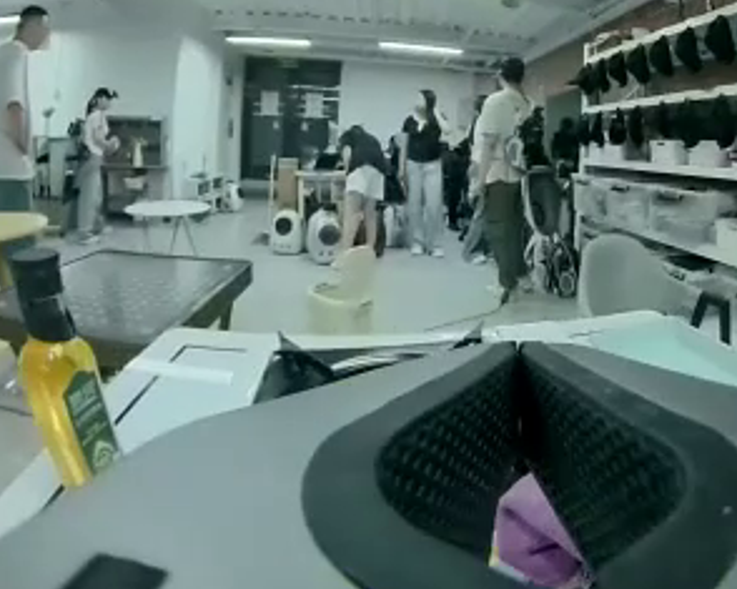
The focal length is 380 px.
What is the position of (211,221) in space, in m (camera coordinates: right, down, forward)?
(-2.033, -0.825, 5.038)

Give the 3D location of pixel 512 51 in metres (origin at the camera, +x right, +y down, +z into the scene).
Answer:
(1.710, -3.089, 3.924)

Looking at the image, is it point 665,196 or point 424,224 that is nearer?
point 665,196

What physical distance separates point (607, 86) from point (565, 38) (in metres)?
1.886

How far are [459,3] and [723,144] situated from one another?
12.276 ft

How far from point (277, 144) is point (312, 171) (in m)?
1.274

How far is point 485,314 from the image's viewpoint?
8.234 ft

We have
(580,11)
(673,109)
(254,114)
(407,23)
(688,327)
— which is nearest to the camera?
(688,327)

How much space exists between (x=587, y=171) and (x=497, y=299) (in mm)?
1303

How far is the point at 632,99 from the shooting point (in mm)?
1951

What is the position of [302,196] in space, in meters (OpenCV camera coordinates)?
(-0.707, -0.961, 3.972)

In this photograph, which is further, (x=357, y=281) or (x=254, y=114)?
(x=254, y=114)

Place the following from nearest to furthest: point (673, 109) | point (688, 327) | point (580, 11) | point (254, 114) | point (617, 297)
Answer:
point (688, 327), point (617, 297), point (673, 109), point (580, 11), point (254, 114)

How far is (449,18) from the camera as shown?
12.693ft

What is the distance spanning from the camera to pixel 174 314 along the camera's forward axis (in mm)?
996

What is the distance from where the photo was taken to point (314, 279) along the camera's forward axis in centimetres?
321.2

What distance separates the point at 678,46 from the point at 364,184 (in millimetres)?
2566

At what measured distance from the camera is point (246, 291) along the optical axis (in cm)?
296.1

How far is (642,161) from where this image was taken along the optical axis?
6.170 feet

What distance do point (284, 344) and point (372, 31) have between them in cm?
511.1

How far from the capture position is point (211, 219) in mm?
5183

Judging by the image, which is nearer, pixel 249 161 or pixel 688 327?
pixel 688 327

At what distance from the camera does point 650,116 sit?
1.703m
